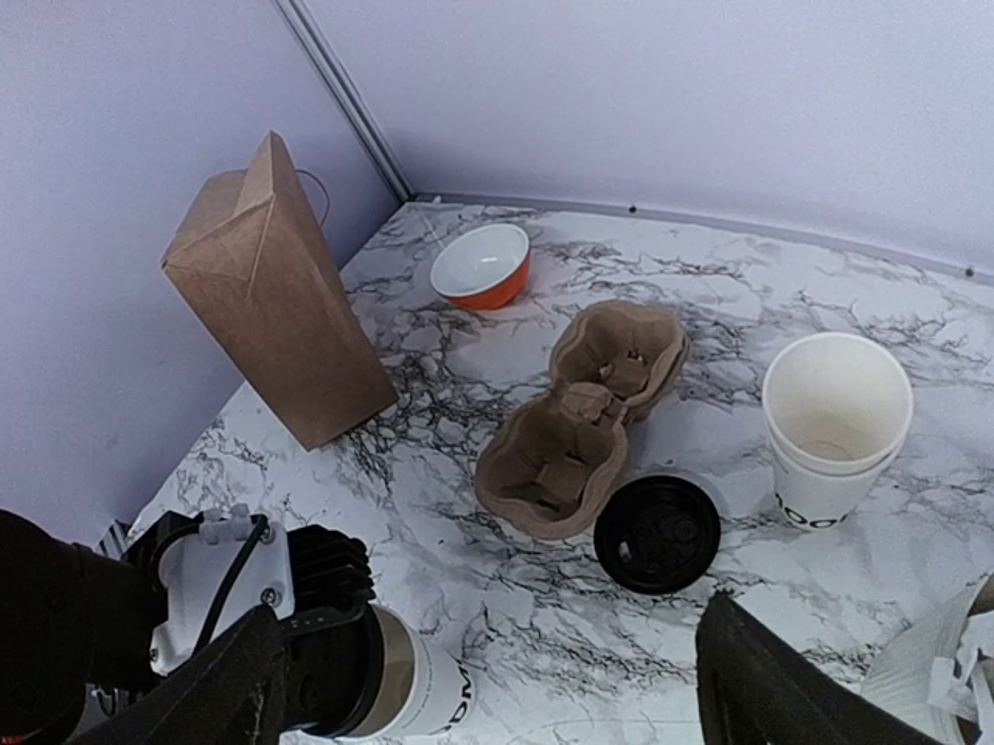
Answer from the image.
> For 'the gripper does not have the black lid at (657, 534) on its ___ side' to be inaccurate in the camera view, which word goes in the blank, right or left?
Options: right | left
right
> If you cut the photo in half but wanted to keep the black lid, which half would you throw away, right or left?
Options: left | right
left
